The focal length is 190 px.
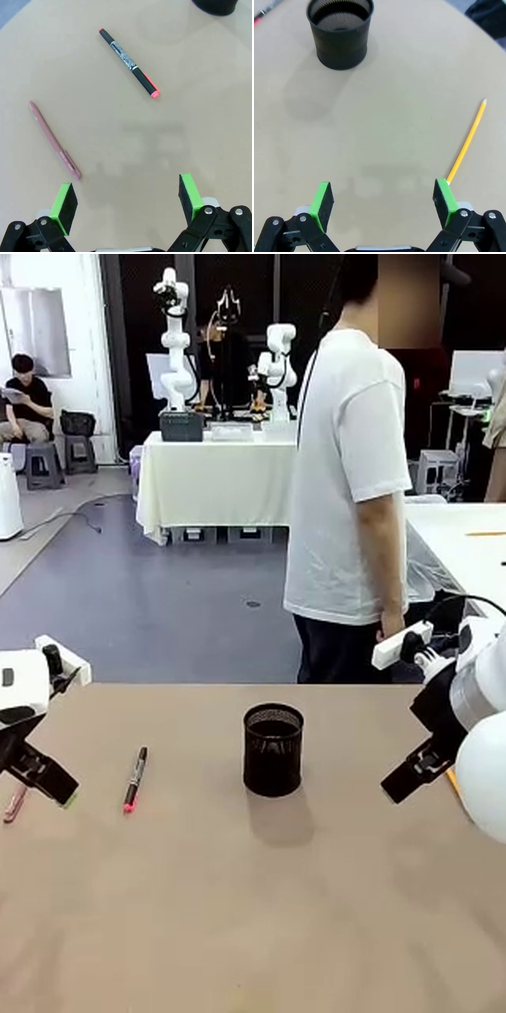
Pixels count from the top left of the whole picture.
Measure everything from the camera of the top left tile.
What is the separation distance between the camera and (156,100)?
0.250 metres

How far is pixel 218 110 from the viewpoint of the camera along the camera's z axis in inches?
9.31

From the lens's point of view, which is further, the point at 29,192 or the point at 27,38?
the point at 27,38

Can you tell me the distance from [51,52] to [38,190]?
8.80 inches

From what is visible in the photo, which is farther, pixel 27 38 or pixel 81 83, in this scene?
pixel 27 38

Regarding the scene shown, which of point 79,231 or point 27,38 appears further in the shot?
point 27,38

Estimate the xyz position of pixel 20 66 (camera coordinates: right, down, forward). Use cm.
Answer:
(-18.6, -10.7, 29.0)

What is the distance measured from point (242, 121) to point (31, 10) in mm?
425

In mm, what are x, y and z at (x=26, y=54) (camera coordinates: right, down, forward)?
(-176, -127, 291)

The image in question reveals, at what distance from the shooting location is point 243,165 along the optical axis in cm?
22.4

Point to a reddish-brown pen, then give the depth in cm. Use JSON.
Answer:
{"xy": [55, 141], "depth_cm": 26.3}

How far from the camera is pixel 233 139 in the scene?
0.754ft

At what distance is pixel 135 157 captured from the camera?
24.8 centimetres

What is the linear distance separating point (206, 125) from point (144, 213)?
14.4 cm

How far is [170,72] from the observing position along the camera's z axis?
9.88 inches

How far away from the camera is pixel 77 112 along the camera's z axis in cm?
26.5

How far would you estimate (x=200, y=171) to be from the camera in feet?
0.765

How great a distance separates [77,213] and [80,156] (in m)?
0.086
